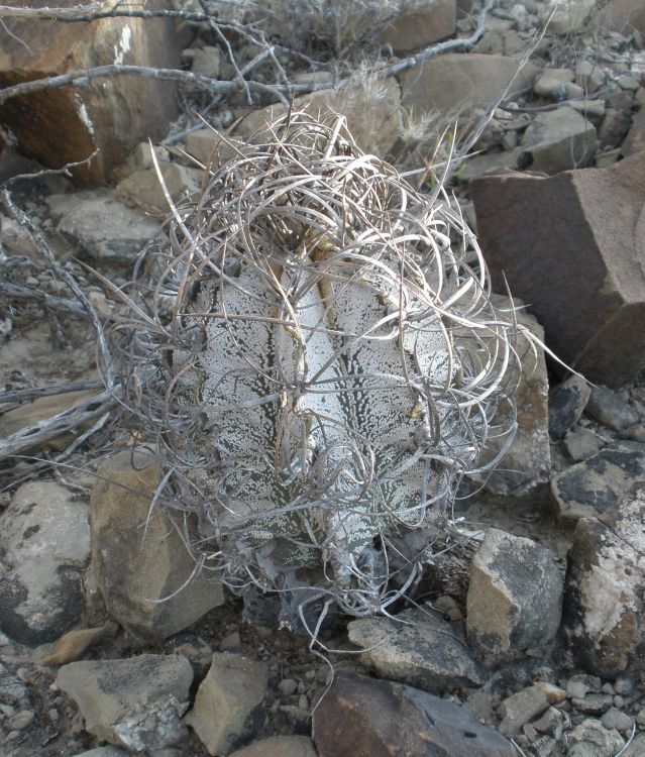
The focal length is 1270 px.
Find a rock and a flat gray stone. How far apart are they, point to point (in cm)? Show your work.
Rock: at (529, 419), depth ≈ 72.8 cm
Flat gray stone: at (415, 652), depth ≈ 59.1 cm
Difference across the image ≈ 12.8 cm
Depth difference = 72.8 − 59.1 = 13.7 cm
Straight-line distance = √(difference across the image² + depth difference²) = √(12.8² + 13.7²) = 18.7 cm
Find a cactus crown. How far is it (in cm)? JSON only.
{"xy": [316, 366], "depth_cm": 56.2}
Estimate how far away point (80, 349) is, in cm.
87.5
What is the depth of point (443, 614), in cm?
62.7
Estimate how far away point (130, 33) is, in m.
0.94
